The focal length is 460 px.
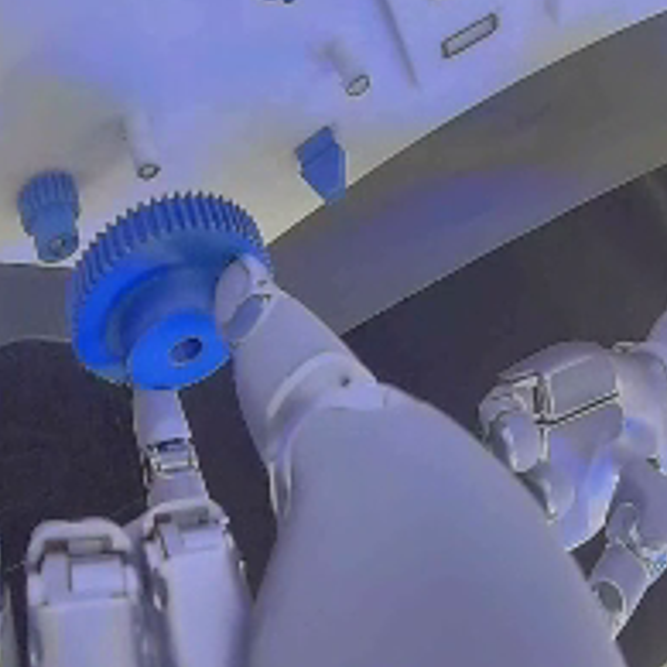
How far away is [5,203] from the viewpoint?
14.0 centimetres

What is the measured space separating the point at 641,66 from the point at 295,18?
0.252 m

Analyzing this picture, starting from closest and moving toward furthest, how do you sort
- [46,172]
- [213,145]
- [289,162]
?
1. [46,172]
2. [213,145]
3. [289,162]

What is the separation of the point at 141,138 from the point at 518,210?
1.449ft

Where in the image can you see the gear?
(165, 295)

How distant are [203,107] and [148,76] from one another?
0.029 metres

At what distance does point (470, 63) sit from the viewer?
0.642ft

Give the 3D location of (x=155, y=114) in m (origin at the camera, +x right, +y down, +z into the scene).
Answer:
(-0.060, -0.064, 0.151)

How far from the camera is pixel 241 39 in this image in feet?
0.464

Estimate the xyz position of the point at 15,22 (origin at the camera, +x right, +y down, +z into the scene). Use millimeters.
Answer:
(-75, -67, 92)

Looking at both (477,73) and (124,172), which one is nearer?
(124,172)

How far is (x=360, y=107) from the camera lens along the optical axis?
20.8 centimetres

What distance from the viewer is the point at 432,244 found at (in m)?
0.492

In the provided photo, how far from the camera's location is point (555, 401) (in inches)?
7.92

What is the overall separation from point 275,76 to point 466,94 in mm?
111

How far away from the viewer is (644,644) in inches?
40.31

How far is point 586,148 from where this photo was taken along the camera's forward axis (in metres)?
0.382

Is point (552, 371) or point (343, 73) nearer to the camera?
point (343, 73)
